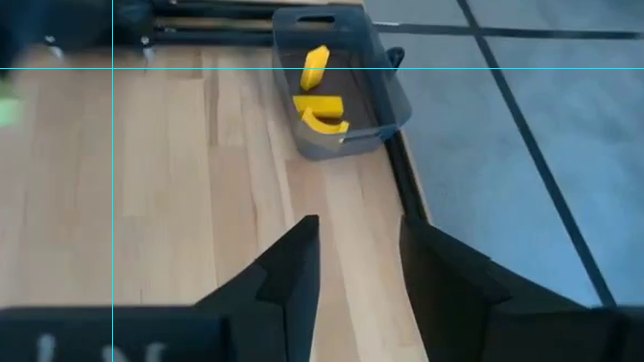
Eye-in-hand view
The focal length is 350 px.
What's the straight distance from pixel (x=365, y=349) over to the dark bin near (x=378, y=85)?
34.8 centimetres

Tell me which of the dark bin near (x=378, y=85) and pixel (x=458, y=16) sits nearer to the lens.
The dark bin near (x=378, y=85)

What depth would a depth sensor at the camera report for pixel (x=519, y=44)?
201.5 centimetres

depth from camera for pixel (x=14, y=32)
25.9 centimetres

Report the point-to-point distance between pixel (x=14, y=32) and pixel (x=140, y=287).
24.7 centimetres

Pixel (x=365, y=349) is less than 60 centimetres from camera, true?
Yep

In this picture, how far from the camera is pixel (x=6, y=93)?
26.4 centimetres

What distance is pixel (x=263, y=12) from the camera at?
53.6 centimetres

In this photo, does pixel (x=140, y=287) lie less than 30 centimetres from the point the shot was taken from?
Nope

